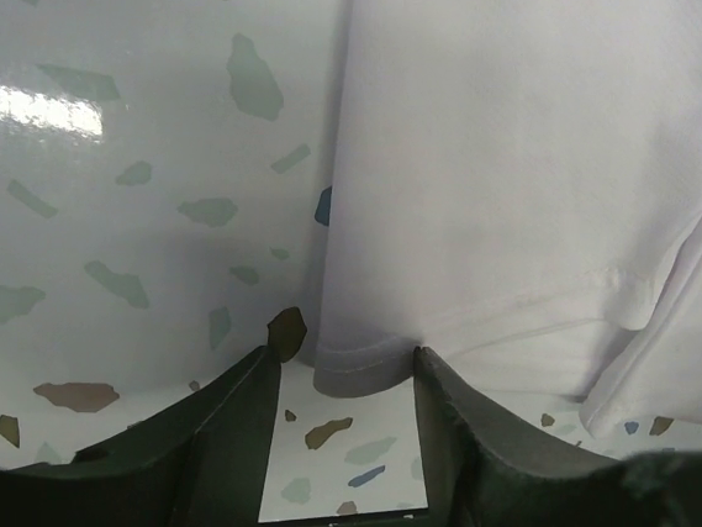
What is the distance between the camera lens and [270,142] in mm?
122

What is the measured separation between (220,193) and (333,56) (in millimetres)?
44

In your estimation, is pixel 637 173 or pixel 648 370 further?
pixel 648 370

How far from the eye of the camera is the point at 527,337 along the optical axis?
173 mm

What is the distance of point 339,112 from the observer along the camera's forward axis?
0.402ft

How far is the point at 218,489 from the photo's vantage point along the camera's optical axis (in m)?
0.09

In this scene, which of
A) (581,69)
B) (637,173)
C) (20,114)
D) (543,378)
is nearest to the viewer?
(20,114)

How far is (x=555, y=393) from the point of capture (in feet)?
0.64

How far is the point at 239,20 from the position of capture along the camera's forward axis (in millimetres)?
108

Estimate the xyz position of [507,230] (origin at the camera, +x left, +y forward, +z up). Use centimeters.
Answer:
(-4.9, 15.0, 1.0)

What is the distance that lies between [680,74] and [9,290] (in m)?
0.20

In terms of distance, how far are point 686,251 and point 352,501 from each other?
16.6 cm

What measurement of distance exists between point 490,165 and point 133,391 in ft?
0.41

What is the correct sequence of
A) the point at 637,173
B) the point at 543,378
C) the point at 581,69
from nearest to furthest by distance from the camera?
1. the point at 581,69
2. the point at 637,173
3. the point at 543,378

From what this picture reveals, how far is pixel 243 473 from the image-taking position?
104mm

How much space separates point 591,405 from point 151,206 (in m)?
0.18

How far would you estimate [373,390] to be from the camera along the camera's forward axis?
16.2 cm

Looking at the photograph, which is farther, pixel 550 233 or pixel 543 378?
pixel 543 378

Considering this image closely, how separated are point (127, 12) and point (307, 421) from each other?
0.13 metres

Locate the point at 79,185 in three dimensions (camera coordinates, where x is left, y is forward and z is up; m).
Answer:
(0.064, 0.115, 0.018)

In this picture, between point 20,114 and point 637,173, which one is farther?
point 637,173

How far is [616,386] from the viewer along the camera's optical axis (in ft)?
0.64

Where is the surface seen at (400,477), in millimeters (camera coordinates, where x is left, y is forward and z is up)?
(-21, 197, -89)
